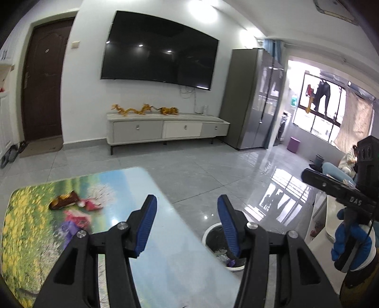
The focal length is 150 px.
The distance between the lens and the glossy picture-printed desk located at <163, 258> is 0.25 m.
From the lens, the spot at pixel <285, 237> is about 0.07 m away.
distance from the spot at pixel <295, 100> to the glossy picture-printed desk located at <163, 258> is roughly 4.49 m
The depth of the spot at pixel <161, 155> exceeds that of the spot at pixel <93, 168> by 0.49 m.
